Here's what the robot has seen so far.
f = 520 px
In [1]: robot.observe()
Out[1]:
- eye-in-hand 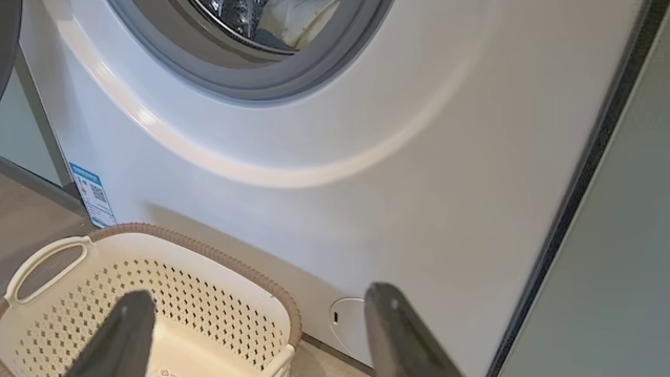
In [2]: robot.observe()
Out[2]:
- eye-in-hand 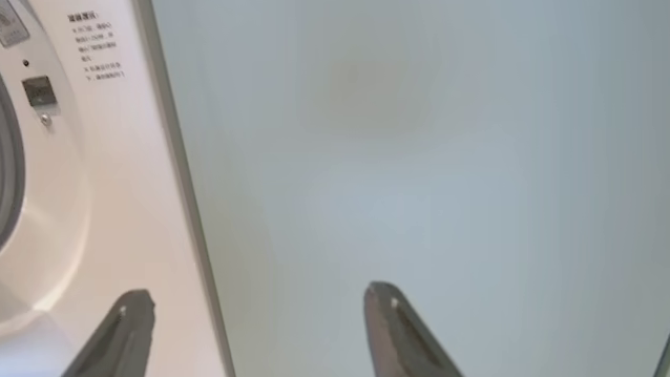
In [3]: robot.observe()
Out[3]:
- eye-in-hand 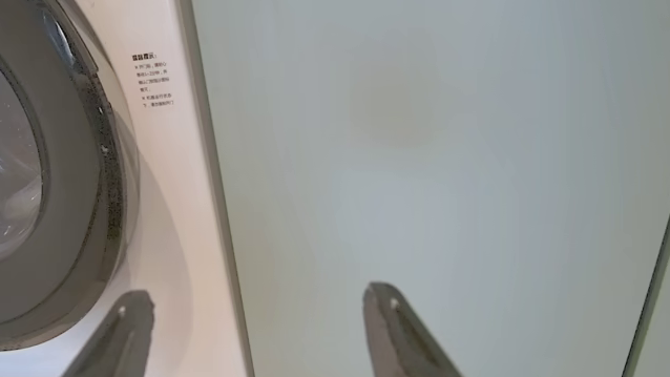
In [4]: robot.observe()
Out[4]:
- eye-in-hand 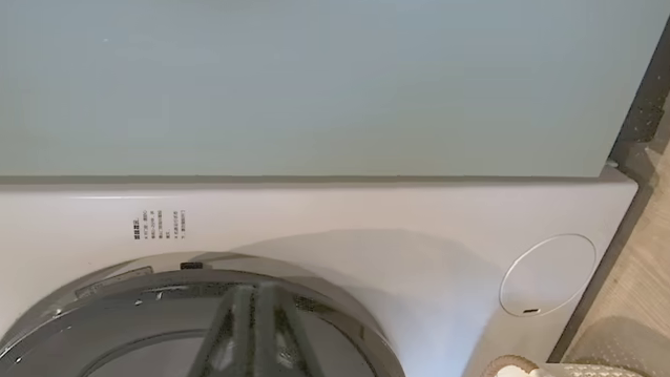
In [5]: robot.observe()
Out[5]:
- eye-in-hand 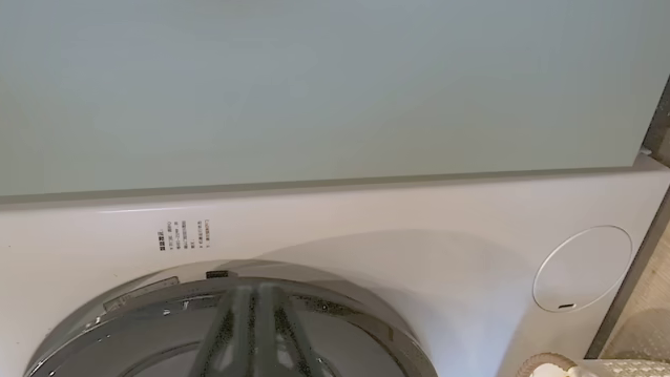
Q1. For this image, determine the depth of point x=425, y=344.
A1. about 58.2 cm

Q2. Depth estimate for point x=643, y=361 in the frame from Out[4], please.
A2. about 57.6 cm

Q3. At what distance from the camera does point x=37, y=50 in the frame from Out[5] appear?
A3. about 34.5 cm

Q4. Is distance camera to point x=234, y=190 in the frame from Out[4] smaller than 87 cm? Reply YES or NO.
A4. YES

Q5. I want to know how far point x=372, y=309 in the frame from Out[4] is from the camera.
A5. about 55.1 cm

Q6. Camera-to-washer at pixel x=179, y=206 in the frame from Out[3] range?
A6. about 50.5 cm

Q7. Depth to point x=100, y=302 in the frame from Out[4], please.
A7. about 41.2 cm

